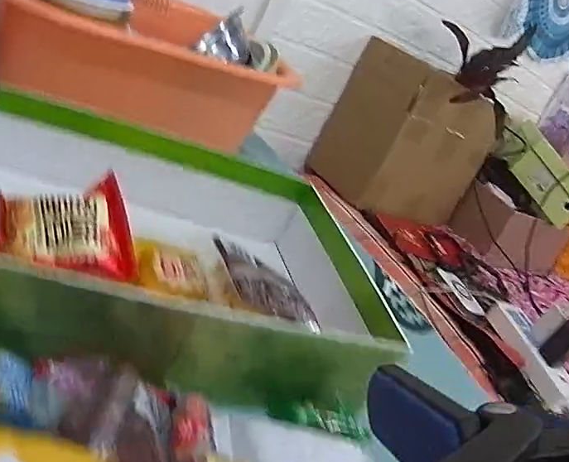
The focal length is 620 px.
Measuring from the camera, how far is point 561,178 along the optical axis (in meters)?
1.017

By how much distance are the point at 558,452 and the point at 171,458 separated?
0.198m

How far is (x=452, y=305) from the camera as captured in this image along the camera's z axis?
2.724ft

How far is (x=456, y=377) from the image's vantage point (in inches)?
19.79

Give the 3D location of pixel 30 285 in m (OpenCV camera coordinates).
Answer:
(-0.113, 0.025, 0.258)

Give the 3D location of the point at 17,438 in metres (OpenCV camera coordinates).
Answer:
(-0.092, 0.075, 0.194)

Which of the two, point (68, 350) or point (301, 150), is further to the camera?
point (301, 150)

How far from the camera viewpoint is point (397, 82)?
89.7 cm

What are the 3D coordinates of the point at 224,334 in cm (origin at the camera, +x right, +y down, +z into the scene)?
(-3.0, 5.2, 30.8)

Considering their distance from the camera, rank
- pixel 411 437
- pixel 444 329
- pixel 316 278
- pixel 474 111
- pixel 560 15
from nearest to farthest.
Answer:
pixel 411 437 → pixel 316 278 → pixel 444 329 → pixel 474 111 → pixel 560 15

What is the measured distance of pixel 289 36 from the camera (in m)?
0.865

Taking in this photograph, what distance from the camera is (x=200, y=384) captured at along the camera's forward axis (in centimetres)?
32.7

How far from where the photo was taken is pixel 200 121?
57.3 cm

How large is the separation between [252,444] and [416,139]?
69.9cm

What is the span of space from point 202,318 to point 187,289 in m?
0.054

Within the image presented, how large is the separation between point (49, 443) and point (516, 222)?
3.157 feet

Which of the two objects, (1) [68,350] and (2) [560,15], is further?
(2) [560,15]

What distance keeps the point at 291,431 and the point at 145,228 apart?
0.701 ft

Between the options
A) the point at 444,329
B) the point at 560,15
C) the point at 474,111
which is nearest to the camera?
the point at 444,329

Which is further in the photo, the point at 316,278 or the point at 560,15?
the point at 560,15

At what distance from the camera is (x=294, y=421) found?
1.060ft

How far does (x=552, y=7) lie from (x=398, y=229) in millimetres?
613

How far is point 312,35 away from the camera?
884 mm
